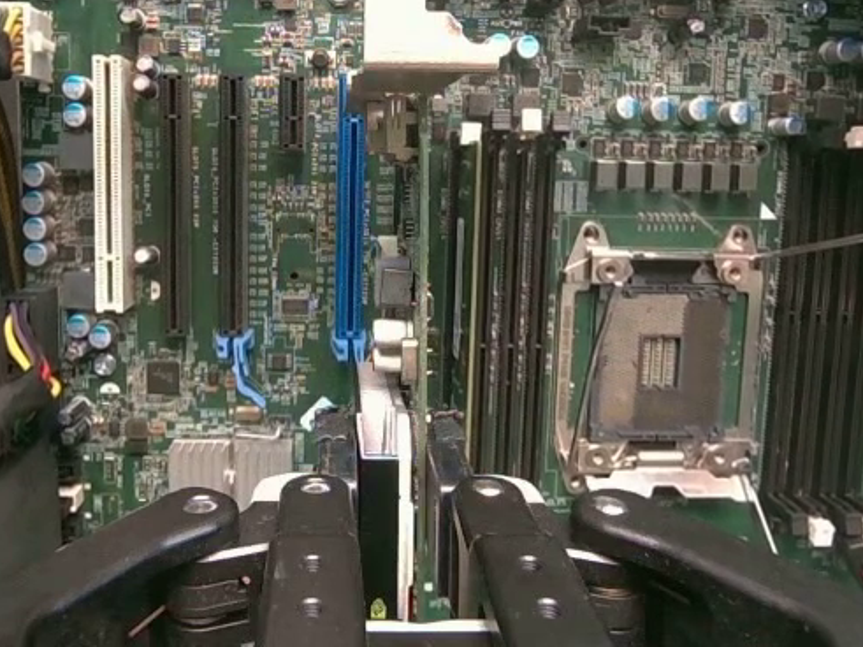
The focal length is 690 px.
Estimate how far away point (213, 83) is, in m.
0.240
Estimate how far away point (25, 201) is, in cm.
23.5
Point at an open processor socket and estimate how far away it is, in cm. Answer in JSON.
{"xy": [656, 350], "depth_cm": 25.5}
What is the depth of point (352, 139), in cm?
24.0
